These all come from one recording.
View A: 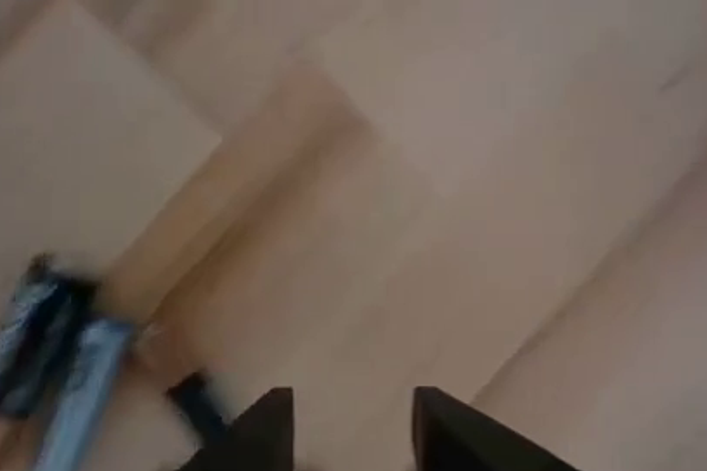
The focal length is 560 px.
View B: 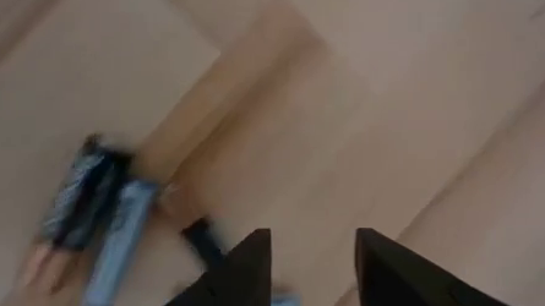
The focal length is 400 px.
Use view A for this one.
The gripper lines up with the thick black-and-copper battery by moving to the left.
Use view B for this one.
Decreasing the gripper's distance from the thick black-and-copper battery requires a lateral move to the left.
